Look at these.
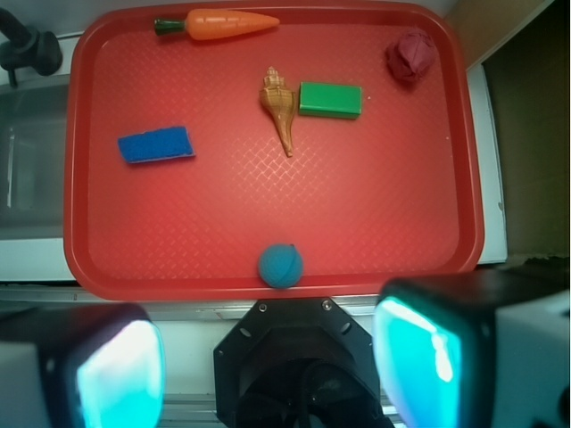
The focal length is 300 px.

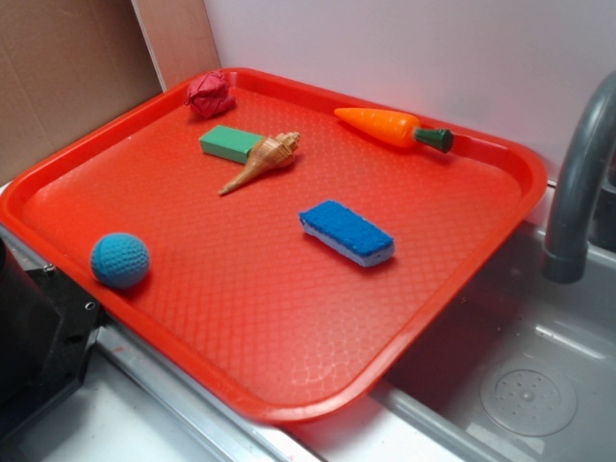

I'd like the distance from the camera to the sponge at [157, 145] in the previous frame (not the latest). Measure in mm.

270 mm

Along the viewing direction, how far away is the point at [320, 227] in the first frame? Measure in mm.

286 mm

